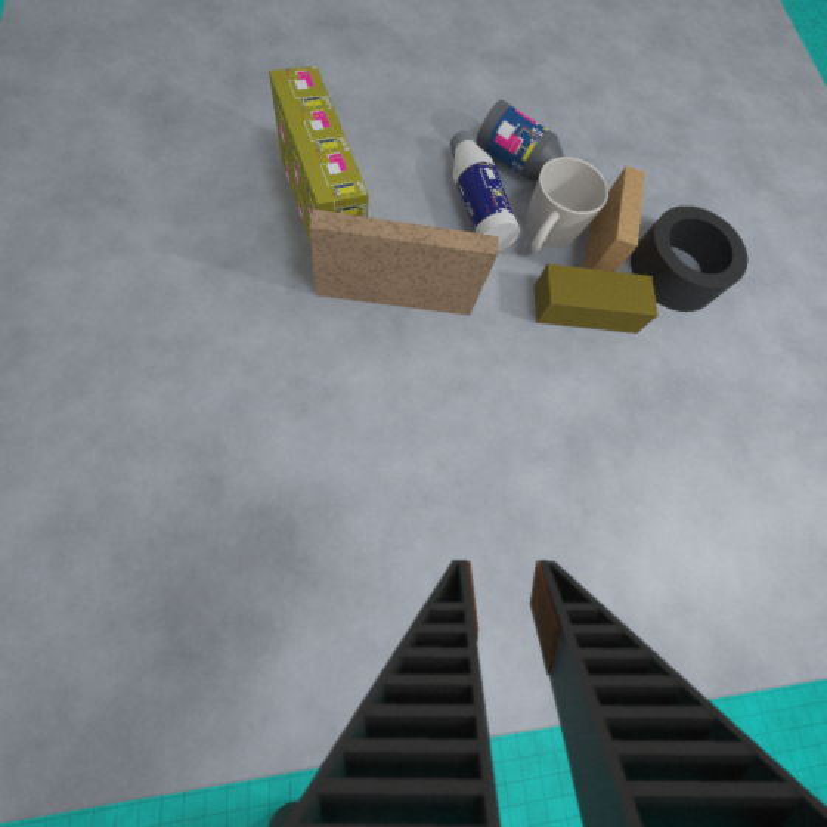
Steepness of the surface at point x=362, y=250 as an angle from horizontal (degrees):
90
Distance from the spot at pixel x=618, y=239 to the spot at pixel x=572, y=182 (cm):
12.1
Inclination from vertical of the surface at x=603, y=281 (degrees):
90
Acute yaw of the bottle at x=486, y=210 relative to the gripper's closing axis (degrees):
75
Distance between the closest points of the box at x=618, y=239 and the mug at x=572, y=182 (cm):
0.8
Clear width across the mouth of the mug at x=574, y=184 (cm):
7.3
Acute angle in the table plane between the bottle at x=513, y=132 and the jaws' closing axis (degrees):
37
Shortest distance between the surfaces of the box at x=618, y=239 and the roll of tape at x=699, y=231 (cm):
3.2
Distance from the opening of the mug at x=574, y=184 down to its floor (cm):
5.6
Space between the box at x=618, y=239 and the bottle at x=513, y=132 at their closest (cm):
5.3
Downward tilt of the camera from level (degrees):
69
